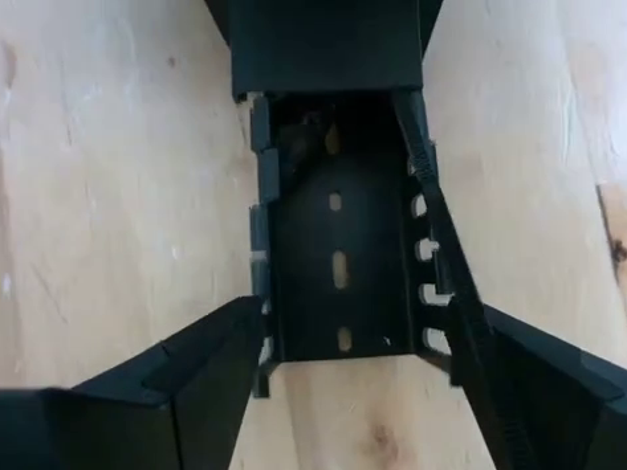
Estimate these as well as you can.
Along the camera's viewing axis, the point at column 538, row 348 is 7.3 centimeters out.
Along the camera's viewing axis, the point at column 379, row 355 is 15.2 centimeters out.
Along the camera's viewing axis, the point at column 256, row 298 is 10.1 centimeters out.
